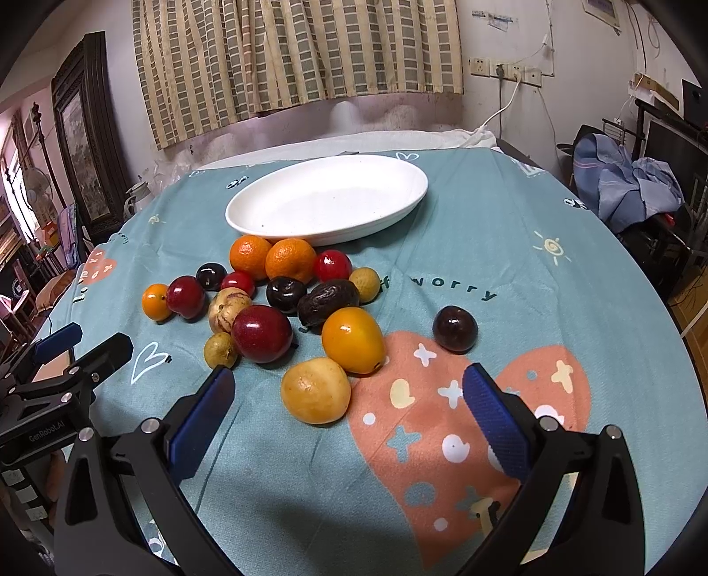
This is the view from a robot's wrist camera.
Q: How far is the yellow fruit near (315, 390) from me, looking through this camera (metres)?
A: The depth is 0.132 meters.
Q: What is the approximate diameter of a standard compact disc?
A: About 12 centimetres.
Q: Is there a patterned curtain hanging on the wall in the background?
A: Yes, there is.
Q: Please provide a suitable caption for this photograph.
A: A robotic gripper faces an assortment of colourful fruit on a cloth-covered table.
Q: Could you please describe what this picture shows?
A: The picture shows a group of red, orange, yellow and dark fruits beside a white oval dish on a blue-green tablecloth, with black gripper jaws in the foreground and a cluttered room behind.
